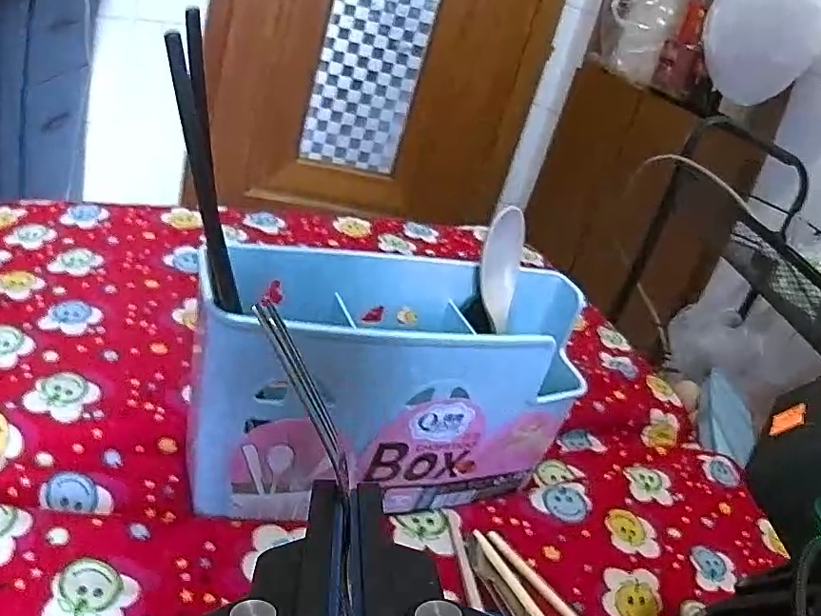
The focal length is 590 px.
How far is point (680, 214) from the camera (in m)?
0.56
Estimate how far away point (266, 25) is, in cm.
127.9
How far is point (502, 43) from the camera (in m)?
1.33
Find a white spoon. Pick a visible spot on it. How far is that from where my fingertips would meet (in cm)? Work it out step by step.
Where the fingertips would meet: pixel (351, 499), depth ≈ 13.1 cm
White spoon: pixel (504, 241), depth ≈ 27.5 cm
Ahead = object depth - fingertip depth = 27.5 - 13.1 = 14.4 cm
Right of the fingertips ≈ 7.4 cm
Down from the fingertips ≈ -8.5 cm
Distance = √(ahead² + right² + down²) = √(14.4² + 7.4² + (-8.5)²) = 18.3 cm
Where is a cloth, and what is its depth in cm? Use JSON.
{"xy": [2, 516], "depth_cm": 21.9}
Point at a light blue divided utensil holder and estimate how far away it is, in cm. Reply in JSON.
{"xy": [446, 413], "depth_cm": 24.9}
